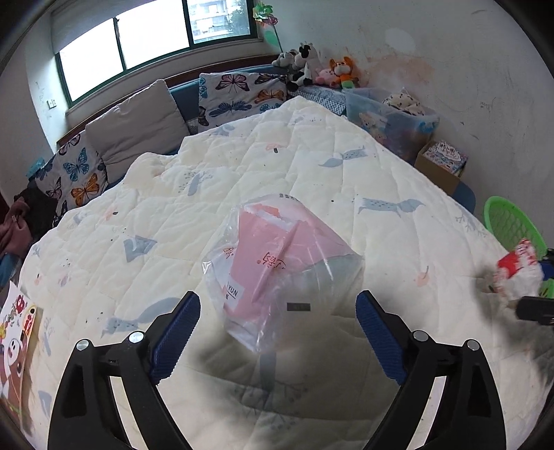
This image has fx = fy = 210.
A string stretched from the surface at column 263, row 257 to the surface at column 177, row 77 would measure 178.2cm.
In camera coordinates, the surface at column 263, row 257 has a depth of 13.0cm.
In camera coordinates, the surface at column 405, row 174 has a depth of 25.0cm.
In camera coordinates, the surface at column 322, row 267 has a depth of 12.9cm.
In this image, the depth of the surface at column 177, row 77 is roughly 117.2cm.
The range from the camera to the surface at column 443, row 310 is 13.2cm.
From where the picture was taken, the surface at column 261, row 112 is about 114.2cm away.
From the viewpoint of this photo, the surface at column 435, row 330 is 12.4cm away.
